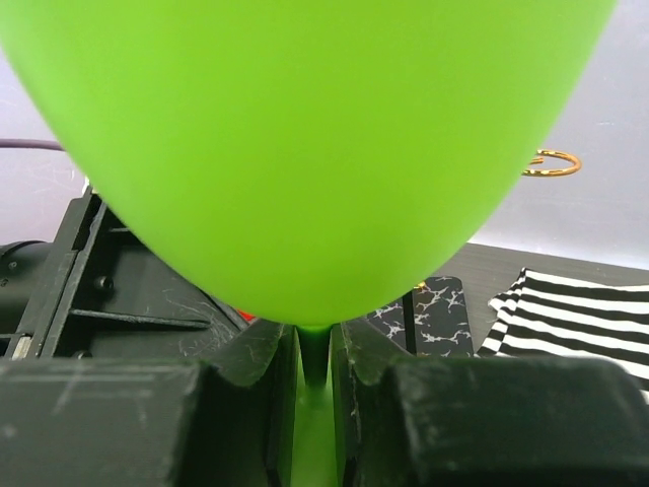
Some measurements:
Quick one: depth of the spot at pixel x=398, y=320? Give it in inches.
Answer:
22.1 in
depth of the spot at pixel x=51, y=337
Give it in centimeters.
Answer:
13.7 cm
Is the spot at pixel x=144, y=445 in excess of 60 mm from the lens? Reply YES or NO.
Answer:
NO
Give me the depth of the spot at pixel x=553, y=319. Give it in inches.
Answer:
20.8 in
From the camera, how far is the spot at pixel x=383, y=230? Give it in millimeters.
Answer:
60 mm
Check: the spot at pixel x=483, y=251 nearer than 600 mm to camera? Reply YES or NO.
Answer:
NO
